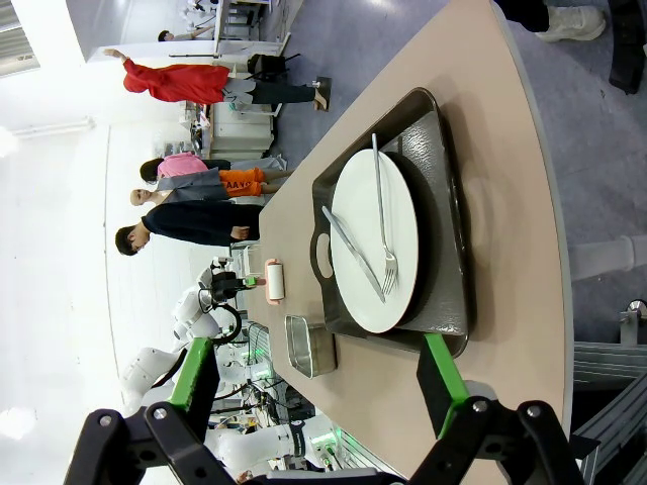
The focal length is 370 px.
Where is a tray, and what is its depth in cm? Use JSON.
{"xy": [411, 131], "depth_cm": 42.6}
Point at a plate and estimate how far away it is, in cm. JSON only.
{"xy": [356, 192], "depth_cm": 54.4}
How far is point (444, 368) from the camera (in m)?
0.121
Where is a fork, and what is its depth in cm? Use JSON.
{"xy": [391, 262], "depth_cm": 46.9}
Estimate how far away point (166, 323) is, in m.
4.632
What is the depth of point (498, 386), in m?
0.319
